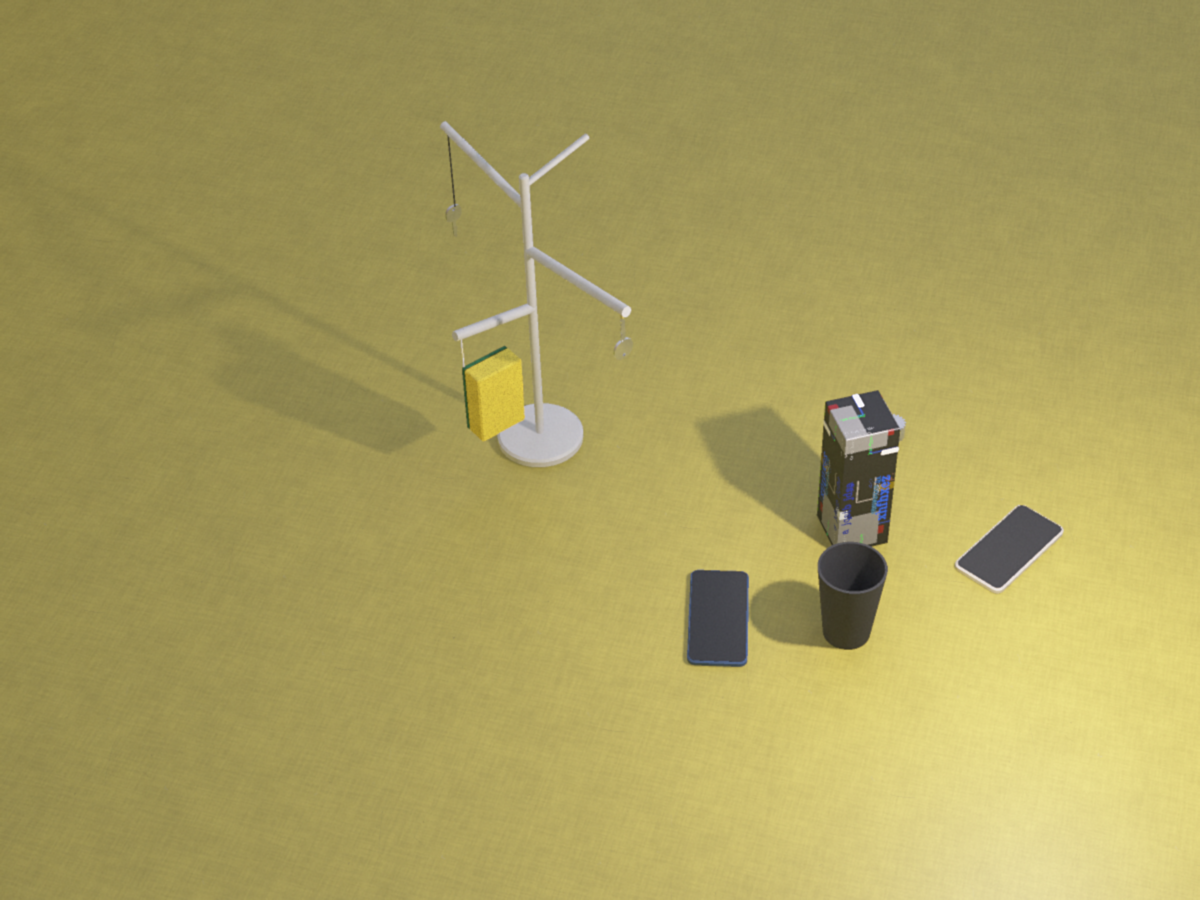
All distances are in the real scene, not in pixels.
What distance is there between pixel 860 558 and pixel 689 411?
0.409m

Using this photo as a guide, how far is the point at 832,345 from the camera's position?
269.6cm

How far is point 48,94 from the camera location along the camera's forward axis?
318.0 cm

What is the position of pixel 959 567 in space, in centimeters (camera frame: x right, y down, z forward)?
(43.4, 14.2, 238.9)

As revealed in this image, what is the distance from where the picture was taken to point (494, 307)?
9.093 feet

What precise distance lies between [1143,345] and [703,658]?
2.692 ft

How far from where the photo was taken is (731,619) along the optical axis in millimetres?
2338

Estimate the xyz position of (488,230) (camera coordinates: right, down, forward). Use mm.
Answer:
(-163, -321, 2897)

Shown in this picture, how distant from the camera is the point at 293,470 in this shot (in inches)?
100.33

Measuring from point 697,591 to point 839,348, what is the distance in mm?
491

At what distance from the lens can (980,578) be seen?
237.5cm

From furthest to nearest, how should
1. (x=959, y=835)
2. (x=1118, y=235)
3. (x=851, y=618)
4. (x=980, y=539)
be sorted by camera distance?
(x=1118, y=235), (x=980, y=539), (x=851, y=618), (x=959, y=835)

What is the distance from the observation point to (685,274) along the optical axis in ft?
9.229

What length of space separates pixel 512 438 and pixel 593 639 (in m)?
0.346

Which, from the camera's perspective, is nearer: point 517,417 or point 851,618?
point 851,618

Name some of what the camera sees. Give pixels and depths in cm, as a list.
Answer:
- cup (850, 592): 222.5 cm

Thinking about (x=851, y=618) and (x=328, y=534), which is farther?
(x=328, y=534)

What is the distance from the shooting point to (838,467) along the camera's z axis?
7.658ft
